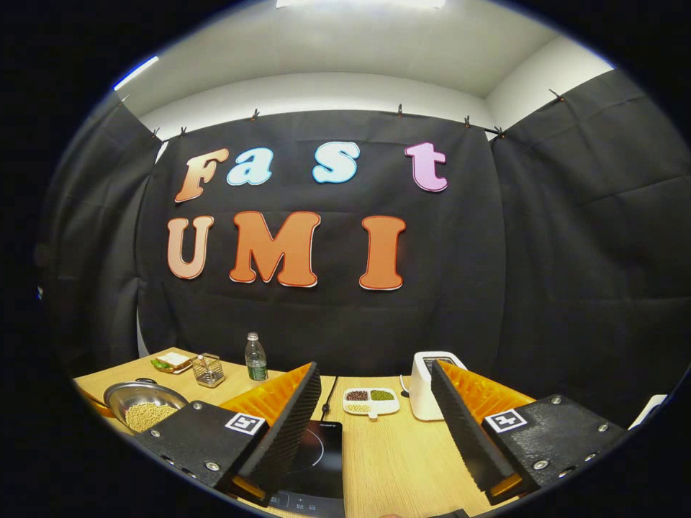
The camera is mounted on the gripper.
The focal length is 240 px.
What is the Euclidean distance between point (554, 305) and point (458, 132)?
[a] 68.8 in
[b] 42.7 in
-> b
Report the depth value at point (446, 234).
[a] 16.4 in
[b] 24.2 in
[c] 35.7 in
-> c
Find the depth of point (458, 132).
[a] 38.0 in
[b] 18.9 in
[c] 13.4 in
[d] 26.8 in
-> a
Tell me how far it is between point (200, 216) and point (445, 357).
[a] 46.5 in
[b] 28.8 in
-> a
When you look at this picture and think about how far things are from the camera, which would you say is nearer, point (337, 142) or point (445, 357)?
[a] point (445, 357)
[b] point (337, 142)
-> a
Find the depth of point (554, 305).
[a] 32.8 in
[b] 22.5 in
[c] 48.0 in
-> b
